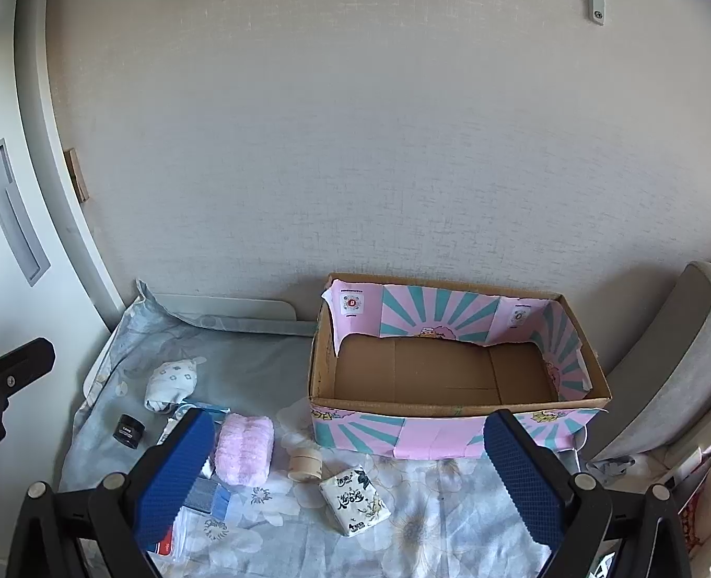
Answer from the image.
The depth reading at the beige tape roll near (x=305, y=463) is 28 cm.
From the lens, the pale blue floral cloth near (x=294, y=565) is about 22 cm away.
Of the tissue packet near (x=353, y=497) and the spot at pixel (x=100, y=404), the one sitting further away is the spot at pixel (x=100, y=404).
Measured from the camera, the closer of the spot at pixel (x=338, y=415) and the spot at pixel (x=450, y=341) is the spot at pixel (x=338, y=415).
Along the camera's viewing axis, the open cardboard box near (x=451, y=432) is 28 cm out.
